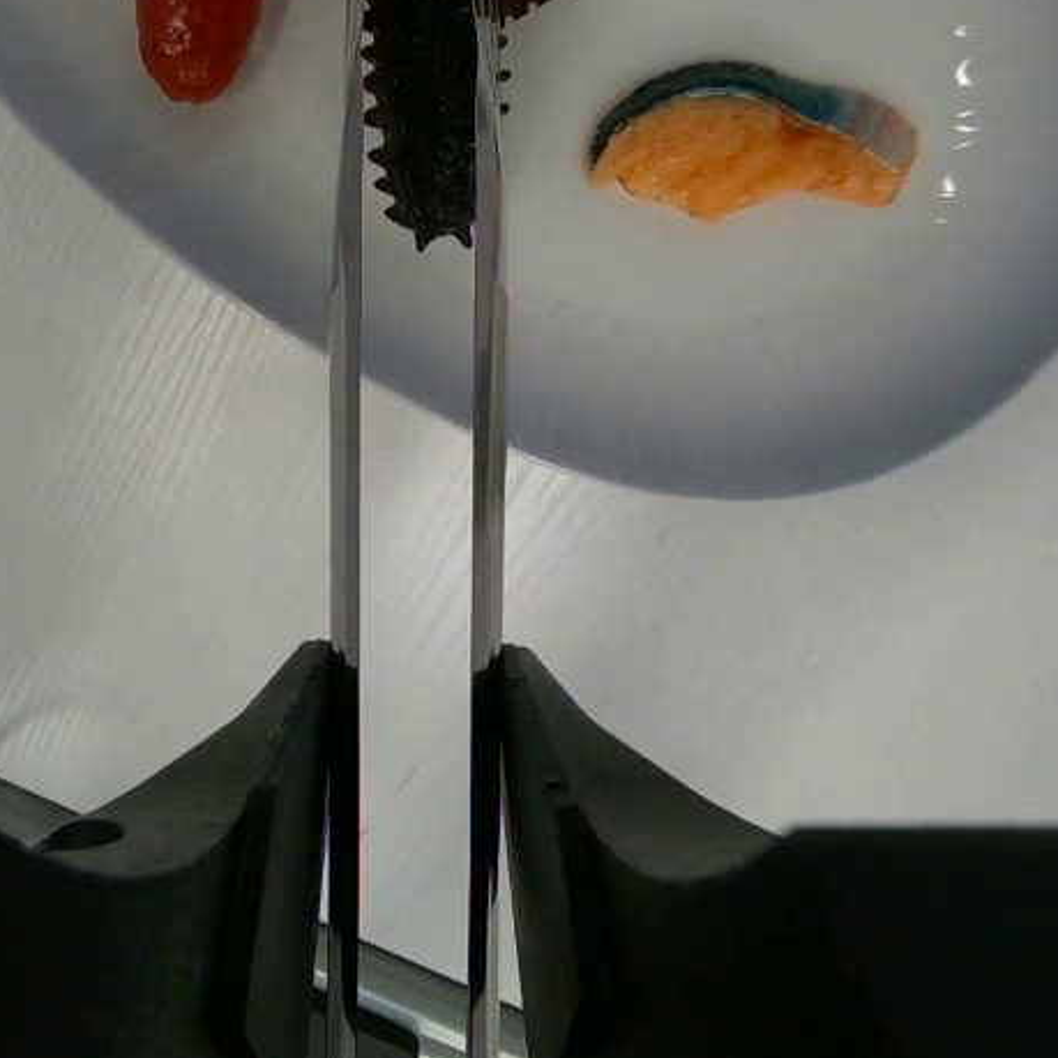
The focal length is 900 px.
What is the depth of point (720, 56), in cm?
21.4
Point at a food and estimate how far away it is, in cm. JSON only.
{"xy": [711, 141], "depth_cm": 21.5}
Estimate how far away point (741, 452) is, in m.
0.237
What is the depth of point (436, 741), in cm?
30.9
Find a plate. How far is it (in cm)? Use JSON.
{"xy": [803, 344], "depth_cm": 23.9}
